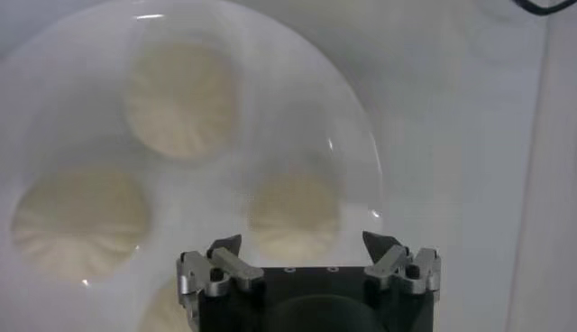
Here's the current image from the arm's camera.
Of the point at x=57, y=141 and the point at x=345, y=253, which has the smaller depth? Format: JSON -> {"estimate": "point at x=57, y=141"}
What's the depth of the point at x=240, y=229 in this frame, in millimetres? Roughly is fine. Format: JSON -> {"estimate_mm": 258}
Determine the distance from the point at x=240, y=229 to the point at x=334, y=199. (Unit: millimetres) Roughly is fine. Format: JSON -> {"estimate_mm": 89}
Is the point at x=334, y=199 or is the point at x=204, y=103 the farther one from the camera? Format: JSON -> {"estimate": "point at x=334, y=199"}
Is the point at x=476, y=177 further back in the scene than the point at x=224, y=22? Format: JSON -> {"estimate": true}
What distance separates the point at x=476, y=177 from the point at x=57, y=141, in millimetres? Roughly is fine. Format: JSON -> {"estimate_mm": 401}
